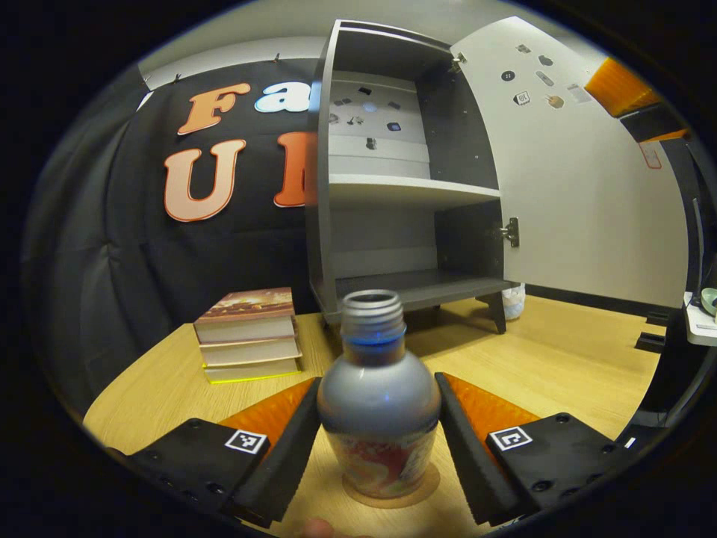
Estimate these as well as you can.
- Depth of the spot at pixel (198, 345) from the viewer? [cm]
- 46.9 cm
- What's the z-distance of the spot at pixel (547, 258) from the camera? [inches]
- 12.3 in
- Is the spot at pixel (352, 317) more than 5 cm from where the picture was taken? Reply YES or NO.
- YES
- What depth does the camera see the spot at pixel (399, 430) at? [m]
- 0.086 m
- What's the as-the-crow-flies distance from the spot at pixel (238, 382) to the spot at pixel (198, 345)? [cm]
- 23.3 cm
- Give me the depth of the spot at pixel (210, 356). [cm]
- 33.0 cm
